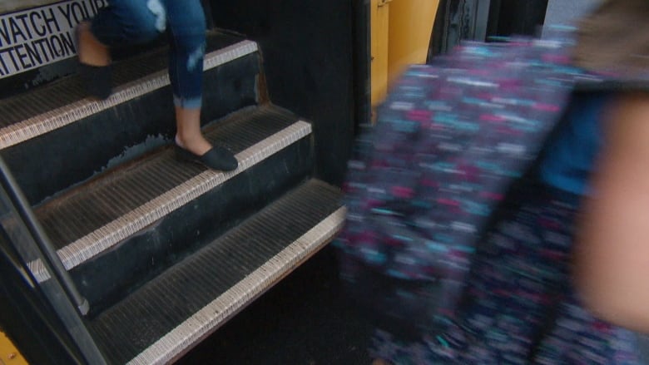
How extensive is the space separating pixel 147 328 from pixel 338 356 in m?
0.68

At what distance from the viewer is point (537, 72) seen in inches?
21.9

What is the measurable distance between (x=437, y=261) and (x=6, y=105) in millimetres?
1790

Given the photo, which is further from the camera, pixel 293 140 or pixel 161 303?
pixel 293 140

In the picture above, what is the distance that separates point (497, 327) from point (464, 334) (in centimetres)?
5

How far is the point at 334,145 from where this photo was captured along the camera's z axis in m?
2.04

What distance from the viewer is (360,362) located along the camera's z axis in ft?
5.80

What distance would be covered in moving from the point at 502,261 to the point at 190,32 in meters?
1.32

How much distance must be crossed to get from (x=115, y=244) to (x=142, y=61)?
0.85 m

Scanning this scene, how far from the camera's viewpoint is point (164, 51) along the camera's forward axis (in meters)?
2.14

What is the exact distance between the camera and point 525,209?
1.96ft

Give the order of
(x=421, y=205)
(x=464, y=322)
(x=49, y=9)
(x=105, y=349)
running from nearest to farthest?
(x=421, y=205)
(x=464, y=322)
(x=105, y=349)
(x=49, y=9)

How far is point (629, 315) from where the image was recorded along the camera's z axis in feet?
1.66

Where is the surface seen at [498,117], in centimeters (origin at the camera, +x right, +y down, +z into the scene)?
(19, -7, 55)

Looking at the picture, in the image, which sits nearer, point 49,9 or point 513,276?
point 513,276

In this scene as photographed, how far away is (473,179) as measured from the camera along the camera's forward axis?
0.54 metres

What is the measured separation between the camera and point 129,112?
5.87ft

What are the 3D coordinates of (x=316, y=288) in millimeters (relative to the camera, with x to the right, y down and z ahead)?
(-33, 442, 2045)

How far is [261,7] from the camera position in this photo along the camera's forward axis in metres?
2.00

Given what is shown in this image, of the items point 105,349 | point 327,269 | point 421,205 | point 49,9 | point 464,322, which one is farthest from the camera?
point 327,269

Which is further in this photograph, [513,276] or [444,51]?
[444,51]

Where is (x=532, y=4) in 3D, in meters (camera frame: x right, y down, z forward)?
(0.97, -0.83, 2.28)

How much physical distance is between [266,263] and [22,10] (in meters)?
1.24
